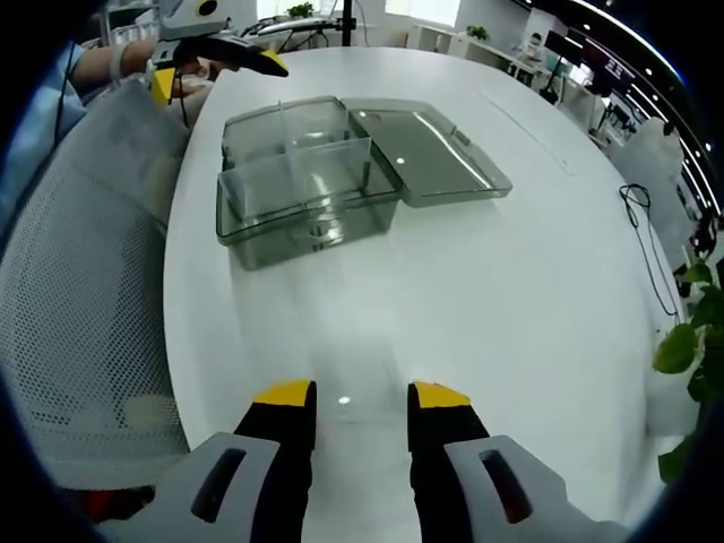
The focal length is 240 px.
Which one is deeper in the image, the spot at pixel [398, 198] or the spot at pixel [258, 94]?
the spot at pixel [258, 94]
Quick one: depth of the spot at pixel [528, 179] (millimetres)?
approx. 237 mm
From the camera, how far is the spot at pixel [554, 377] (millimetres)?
approx. 135 mm
